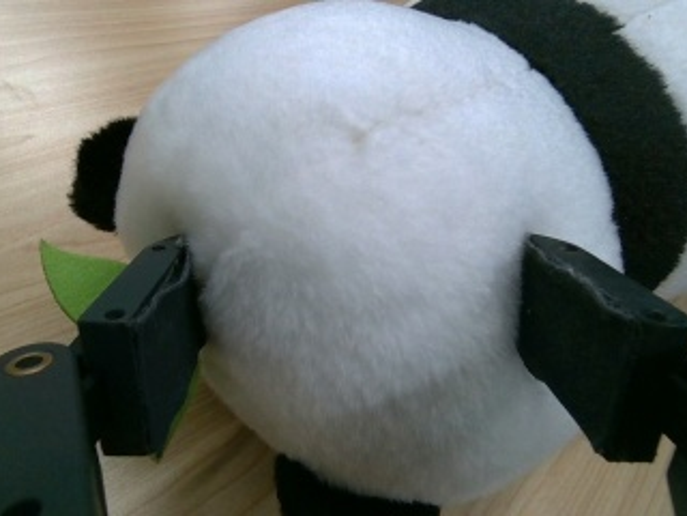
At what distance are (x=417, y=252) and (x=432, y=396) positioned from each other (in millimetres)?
28

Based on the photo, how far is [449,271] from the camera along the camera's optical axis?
0.086 m

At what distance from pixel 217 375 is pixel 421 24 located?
0.088 meters

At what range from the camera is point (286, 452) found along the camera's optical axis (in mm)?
97

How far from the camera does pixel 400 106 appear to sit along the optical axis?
102 mm

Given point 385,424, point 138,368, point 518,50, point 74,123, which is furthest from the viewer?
point 74,123

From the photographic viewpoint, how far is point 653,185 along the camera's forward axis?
0.129m

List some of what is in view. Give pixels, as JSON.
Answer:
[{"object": "green felt leaf", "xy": [74, 280]}]

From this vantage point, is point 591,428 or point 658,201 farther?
point 658,201

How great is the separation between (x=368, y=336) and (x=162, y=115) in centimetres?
6.4

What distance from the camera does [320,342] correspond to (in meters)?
0.084

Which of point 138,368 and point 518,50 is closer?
point 138,368

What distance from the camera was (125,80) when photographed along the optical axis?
9.20 inches

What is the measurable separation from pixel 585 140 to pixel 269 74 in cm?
8.2

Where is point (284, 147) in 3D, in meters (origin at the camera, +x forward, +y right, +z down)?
(0.088, -0.011, -0.021)

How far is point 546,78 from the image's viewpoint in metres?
0.123

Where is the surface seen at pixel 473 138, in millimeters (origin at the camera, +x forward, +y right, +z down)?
(105, 28, -26)

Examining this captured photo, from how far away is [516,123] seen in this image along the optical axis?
0.111 meters
